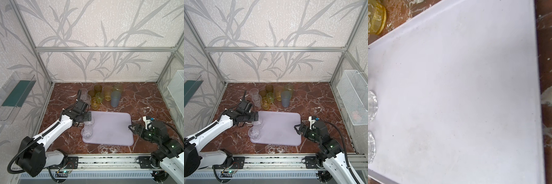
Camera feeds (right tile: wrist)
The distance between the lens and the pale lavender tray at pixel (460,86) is 0.241 m.
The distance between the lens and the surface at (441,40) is 0.266 m.
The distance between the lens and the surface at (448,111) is 0.248 m.
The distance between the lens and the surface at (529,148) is 0.190 m.
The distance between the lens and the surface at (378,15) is 0.352 m.
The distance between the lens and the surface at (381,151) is 0.335 m.
